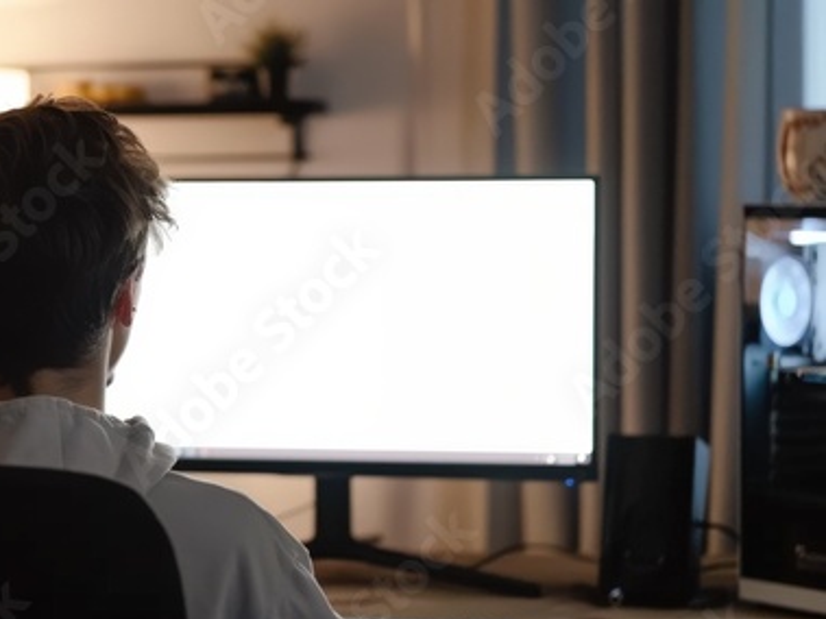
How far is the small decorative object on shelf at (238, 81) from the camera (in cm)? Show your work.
Endpoints: (209, 82), (259, 82)
Real size ≈ 7.3 cm
Size in the image = 259 − 209 = 50 px
Focal length ≈ 1810 px
Distance from the camera = focal length × real size ÷ size in the image = 1810 × 7.3 ÷ 50 = 264.3 cm
